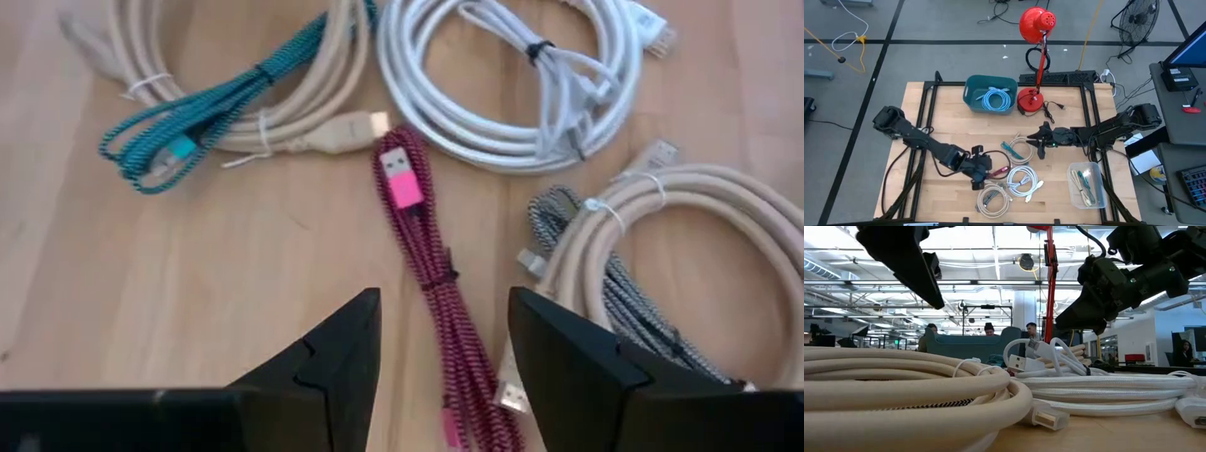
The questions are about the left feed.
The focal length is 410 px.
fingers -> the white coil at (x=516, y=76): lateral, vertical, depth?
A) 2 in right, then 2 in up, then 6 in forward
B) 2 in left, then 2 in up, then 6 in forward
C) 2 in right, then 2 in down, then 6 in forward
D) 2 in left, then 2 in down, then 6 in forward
A
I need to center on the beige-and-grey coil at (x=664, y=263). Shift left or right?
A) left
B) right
B
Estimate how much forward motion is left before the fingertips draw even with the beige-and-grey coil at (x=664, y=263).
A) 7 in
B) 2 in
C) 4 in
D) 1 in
C
